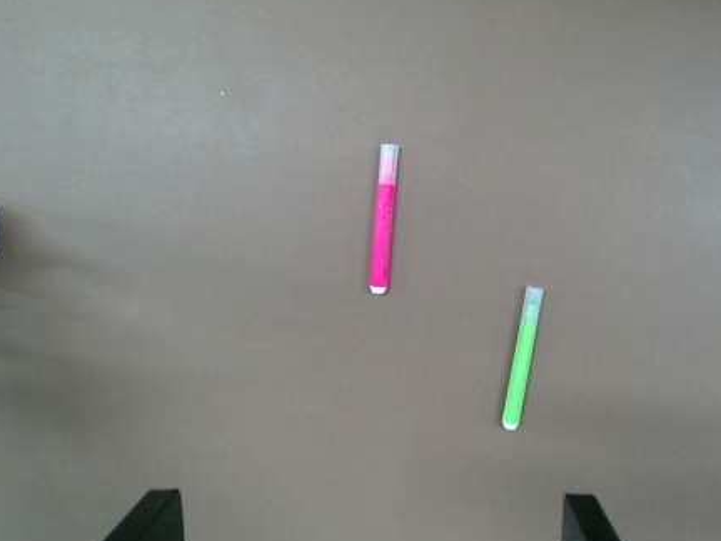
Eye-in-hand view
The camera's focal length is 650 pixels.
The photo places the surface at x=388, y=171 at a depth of 57.4 cm.
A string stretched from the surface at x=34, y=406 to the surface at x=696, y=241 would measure 63.0 cm.
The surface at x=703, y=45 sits 55.0 cm from the camera.
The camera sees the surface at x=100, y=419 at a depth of 62.1 cm.
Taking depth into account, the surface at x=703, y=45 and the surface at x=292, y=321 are 44.6 cm apart.
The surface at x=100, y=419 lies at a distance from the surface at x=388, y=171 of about 35.1 cm.
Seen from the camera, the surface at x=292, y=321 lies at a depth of 59.9 cm.
